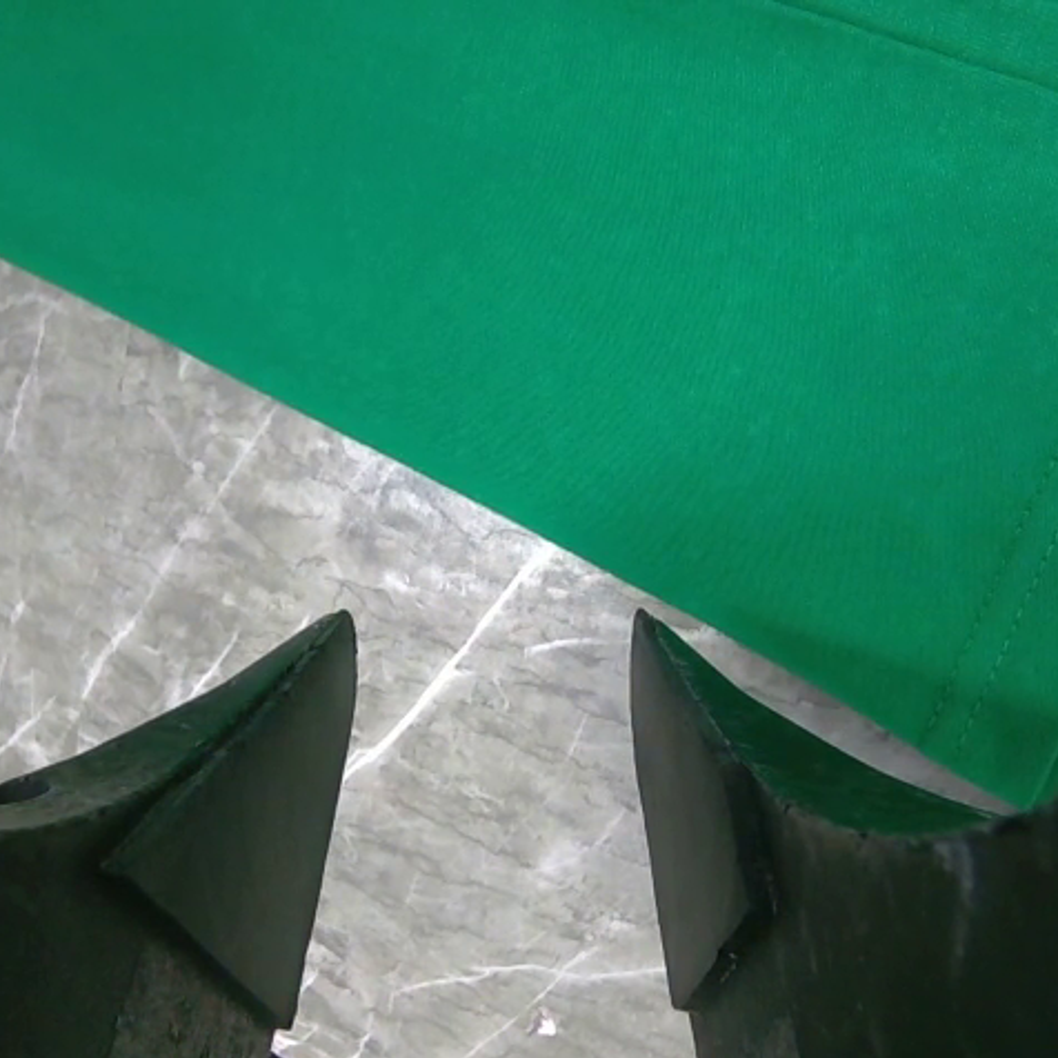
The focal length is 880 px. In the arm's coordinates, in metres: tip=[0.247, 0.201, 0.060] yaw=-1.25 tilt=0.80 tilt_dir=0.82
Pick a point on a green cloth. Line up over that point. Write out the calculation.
Green cloth: at (805, 310)
Where the gripper would land: (596, 573)
Error right in the image ~ 0.042 m
Error up in the image ~ 0.056 m
Image right, in the arm's axes = (cos(yaw), sin(yaw)) = (cos(-1.25), sin(-1.25)) = (0.315, -0.949)
Image up, in the arm's axes = (-sin(yaw), cos(yaw)) = (0.949, 0.315)
Move = error right * image right + error up * image up = 0.042 * (0.315, -0.949) + 0.056 * (0.949, 0.315) = (0.066, -0.022) m
Goal = tip + move = (0.247, 0.201) + (0.066, -0.022) = (0.313, 0.179) m
Length of the move = sqrt(0.066**2 + (-0.022)**2) = 0.070 m
Lined up before the move (within 0.02 m)? 0.070 >= 0.02, so no
